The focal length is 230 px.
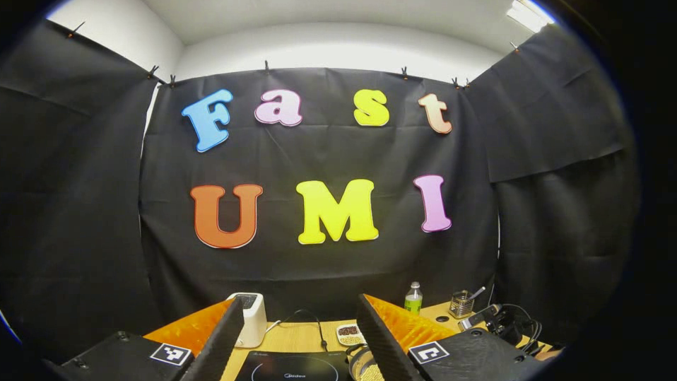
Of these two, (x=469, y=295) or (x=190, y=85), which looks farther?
(x=190, y=85)

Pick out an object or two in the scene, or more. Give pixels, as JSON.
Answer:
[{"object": "pot", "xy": [368, 371]}]

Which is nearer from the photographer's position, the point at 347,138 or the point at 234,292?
the point at 234,292

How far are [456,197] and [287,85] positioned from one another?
106.0cm

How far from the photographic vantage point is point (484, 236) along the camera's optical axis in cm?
93.8

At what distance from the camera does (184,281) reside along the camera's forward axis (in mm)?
719

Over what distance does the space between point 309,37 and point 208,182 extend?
4.453 feet

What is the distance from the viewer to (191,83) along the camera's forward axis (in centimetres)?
96.0

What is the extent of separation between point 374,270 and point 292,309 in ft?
1.31

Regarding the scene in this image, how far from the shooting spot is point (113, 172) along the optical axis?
1.921ft

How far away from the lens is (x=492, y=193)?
3.264ft

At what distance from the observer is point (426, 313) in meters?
0.73

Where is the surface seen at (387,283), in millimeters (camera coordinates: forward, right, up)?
(892, 227, -452)

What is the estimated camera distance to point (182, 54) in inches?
42.85

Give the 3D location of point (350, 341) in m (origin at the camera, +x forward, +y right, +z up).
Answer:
(0.554, 0.060, -0.526)

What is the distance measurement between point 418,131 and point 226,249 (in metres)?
1.10

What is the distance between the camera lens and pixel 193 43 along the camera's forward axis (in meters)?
1.14

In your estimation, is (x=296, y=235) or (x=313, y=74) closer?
(x=296, y=235)
